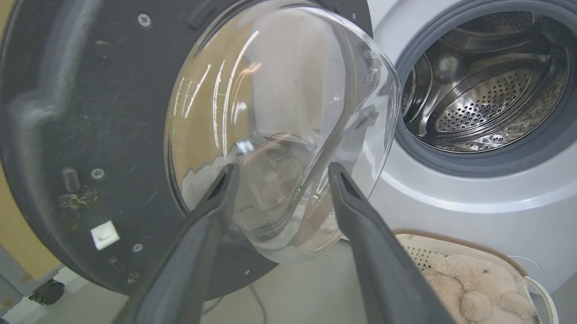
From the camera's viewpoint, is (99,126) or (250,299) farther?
(250,299)

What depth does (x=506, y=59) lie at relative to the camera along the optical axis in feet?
1.953

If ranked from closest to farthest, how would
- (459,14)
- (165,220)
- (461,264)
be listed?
(165,220), (459,14), (461,264)

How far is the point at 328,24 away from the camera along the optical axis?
0.669 feet

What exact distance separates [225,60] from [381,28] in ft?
1.154

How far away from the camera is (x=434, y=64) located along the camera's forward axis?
69.8 cm

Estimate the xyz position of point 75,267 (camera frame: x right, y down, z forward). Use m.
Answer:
(-0.163, 0.081, 0.164)

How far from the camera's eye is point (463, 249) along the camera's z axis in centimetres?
52.1

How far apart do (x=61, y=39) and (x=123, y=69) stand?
0.035m

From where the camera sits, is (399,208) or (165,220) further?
(399,208)

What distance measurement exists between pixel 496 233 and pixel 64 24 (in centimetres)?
74.8

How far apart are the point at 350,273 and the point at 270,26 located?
651mm

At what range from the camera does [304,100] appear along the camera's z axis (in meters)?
0.207

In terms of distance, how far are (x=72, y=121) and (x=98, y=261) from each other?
113 mm

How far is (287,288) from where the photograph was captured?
0.608 meters

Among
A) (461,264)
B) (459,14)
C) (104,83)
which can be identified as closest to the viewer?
(104,83)

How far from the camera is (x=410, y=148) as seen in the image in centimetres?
49.4

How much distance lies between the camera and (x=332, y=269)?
64.8cm

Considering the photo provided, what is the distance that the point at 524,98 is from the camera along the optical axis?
22.70 inches

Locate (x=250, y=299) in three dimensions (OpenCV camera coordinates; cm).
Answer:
(-9.9, 36.0, 58.8)

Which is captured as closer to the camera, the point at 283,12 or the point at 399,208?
the point at 283,12

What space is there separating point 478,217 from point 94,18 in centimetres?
68.6

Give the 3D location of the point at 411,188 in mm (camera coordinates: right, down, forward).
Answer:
(294, 64, 535)
